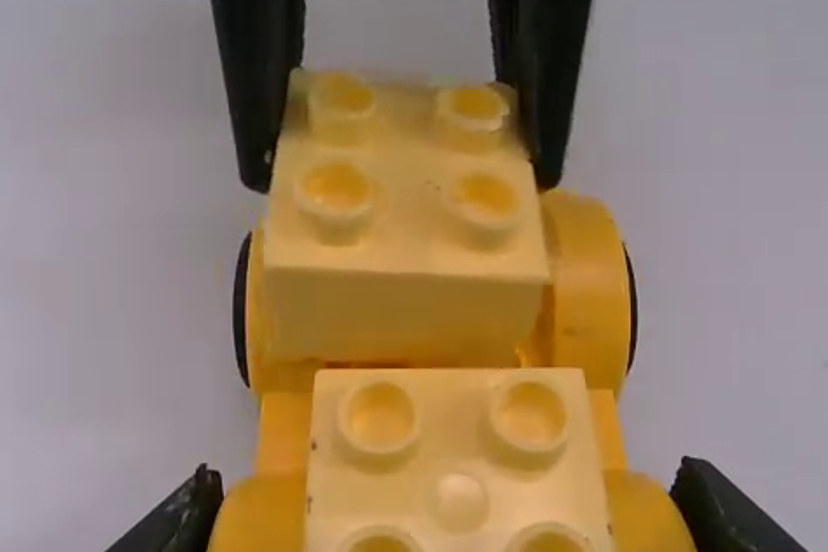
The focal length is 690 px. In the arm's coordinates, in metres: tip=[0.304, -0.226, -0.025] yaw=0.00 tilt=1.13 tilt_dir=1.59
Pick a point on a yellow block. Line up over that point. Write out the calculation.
Yellow block: at (399, 310)
Going straight down, the gripper lands at: (422, 511)
Offset right in the image ≈ -0.002 m
Offset up in the image ≈ 0.014 m
Image right, in the arm's axes = (cos(yaw), sin(yaw)) = (cos(0.00), sin(0.00)) = (1.000, 0.000)
Image up, in the arm's axes = (-sin(yaw), cos(yaw)) = (0.000, 1.000)
Move = offset right × image right + offset up × image up = -0.002 × (1.000, 0.000) + 0.014 × (0.000, 1.000) = (-0.002, 0.014) m
New position = tip + move = (0.304, -0.226) + (-0.002, 0.014) = (0.302, -0.212) m
Length of the move = √((-0.002)² + 0.014²) = 0.014 m
Lined up already (within 0.02 m)? 0.014 < 0.02, so yes
